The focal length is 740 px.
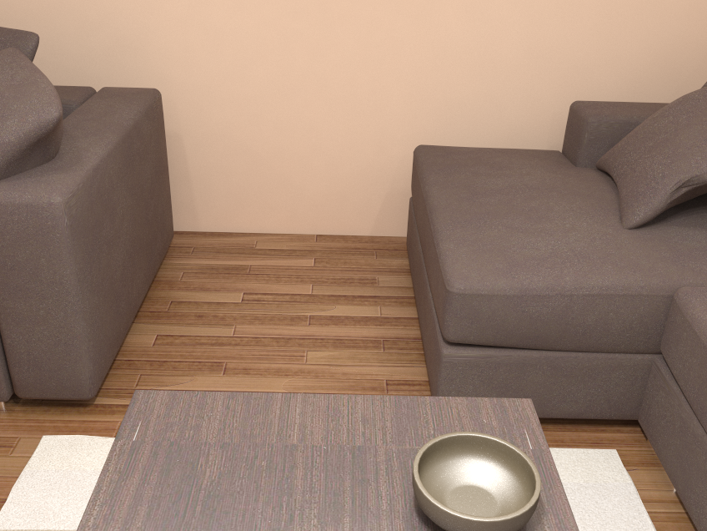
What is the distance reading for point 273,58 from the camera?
3276 millimetres

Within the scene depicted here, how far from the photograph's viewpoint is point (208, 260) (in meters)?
3.38

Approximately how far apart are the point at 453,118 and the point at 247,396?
7.15 ft

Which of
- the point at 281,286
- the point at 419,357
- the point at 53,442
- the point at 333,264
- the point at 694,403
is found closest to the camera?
the point at 694,403

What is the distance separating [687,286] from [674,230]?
1.08ft

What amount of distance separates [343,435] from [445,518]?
329 millimetres

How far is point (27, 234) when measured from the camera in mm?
2064

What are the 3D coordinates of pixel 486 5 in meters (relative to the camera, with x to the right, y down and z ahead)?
(0.57, -1.11, 3.18)

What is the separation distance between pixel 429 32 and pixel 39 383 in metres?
2.12

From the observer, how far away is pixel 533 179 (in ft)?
9.03

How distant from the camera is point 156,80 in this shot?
3313mm

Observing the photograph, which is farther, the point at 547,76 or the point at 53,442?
the point at 547,76

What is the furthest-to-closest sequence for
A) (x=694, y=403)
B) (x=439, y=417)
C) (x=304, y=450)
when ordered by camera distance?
(x=694, y=403) → (x=439, y=417) → (x=304, y=450)

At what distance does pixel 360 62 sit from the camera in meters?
3.29

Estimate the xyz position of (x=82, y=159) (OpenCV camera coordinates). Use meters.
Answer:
(-0.84, -0.33, 2.29)

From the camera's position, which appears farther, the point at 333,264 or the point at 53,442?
the point at 333,264

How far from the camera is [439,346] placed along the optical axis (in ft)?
7.45

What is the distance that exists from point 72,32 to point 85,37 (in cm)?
6

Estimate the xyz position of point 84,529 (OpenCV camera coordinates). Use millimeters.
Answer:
(-453, 444, 1235)

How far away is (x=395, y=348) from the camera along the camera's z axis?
2775 mm

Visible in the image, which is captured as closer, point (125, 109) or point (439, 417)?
point (439, 417)

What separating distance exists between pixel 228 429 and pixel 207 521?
0.24 metres

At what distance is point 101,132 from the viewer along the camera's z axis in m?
2.54
